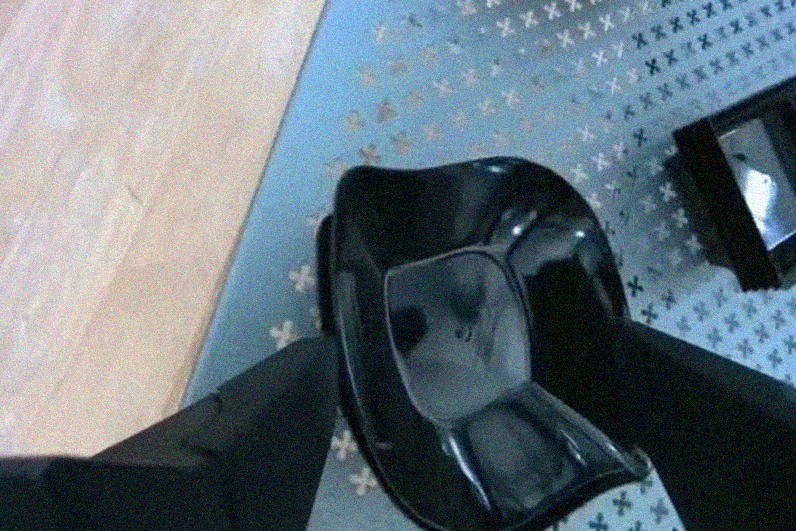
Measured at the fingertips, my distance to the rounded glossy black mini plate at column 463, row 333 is 1.7 centimeters.
